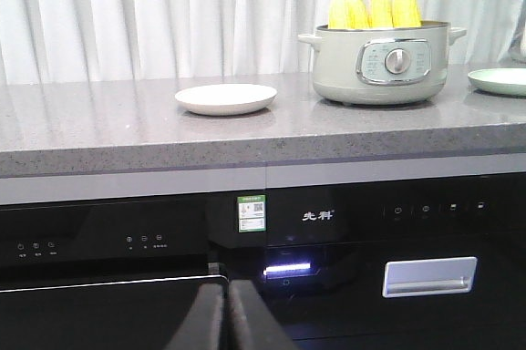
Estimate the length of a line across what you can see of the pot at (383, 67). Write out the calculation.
True span ≈ 12.4 cm
Endpoints: (382, 28), (385, 104)
Apparent span = √((385 − 382)² + (104 − 28)²) = 76 px
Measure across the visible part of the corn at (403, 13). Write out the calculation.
True span ≈ 4.8 cm
Endpoints: (392, 13), (418, 13)
Apparent span = 418 − 392 = 26 px
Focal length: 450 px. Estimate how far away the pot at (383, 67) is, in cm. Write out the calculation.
Depth = focal length × true span ÷ apparent span = 450 × 12.4 ÷ 76 = 73.4 cm
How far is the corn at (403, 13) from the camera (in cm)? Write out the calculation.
Depth = focal length × true span ÷ apparent span = 450 × 4.8 ÷ 26 = 83.1 cm
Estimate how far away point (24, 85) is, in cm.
124.1
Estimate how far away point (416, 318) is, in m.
0.847
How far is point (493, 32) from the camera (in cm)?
124.1
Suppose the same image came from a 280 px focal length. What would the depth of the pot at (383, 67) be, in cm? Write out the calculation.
Depth = focal length × true span ÷ apparent span = 280 × 12.4 ÷ 76 = 45.7 cm
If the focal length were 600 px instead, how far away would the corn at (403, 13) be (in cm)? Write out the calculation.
Depth = focal length × true span ÷ apparent span = 600 × 4.8 ÷ 26 = 110.8 cm
